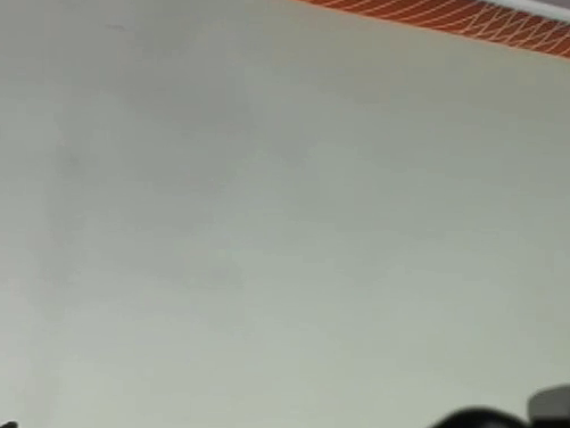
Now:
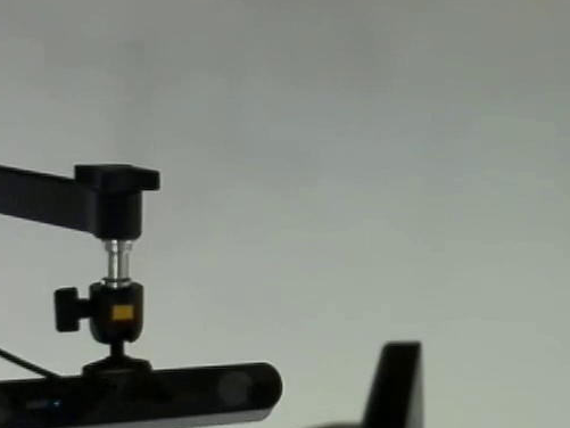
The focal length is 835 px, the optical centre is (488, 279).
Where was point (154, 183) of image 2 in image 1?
out of view
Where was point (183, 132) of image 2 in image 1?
[114, 243]
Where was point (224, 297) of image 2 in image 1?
[142, 400]
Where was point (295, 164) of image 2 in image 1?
[222, 282]
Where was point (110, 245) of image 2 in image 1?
out of view
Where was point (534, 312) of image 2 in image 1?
out of view
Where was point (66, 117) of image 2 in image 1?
out of view
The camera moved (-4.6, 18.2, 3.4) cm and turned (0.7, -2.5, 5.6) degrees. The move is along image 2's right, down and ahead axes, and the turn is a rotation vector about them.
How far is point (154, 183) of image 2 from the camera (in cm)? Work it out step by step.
Same point in image 1: out of view, so can't triangulate
Estimated depth ≈ 45.8 cm
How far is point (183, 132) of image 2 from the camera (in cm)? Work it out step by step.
Same point in image 1: (114, 243)
Lens distortion: small
Without the rotation = (114, 243) rotated by (-0.7, 2.5, -5.6) degrees = (156, 288)
Parallax in y = 288 - 132 = 156 px
Pixels from centre = 288 - 279 = 9 px
Depth = (focal length * move down - pixels from centre * move ahead) / parallax = (835 * 18.2 - 9 * 3.4) / 156 = (15197 - 30.6) / 156 = 15166.4 / 156 = 97.2 cm
